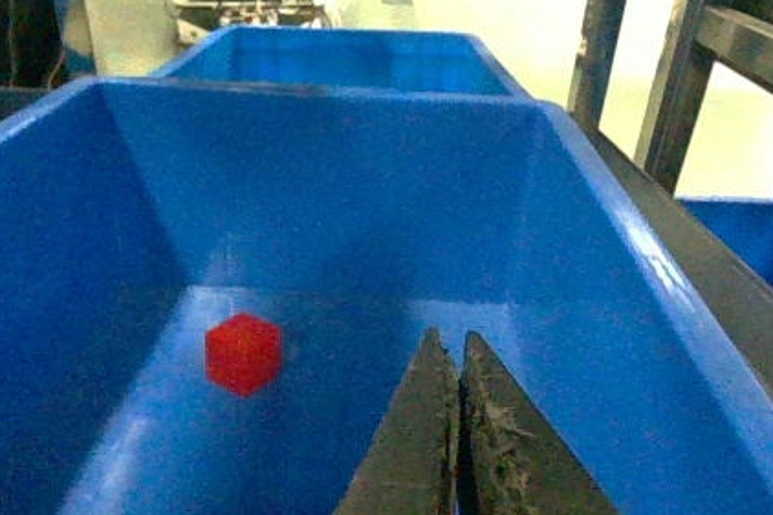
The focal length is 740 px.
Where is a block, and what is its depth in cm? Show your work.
Pixel: (240, 352)
Endpoints: (243, 314), (243, 396)
Size in the image = 396 - 314 = 82 px
Physical size ≈ 5.3 cm
Distance from the camera = focal length · physical size / size in the image = 740 · 5.3 / 82 = 47.8 cm
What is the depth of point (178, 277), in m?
0.592
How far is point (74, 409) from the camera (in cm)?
45.4
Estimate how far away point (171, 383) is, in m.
0.483
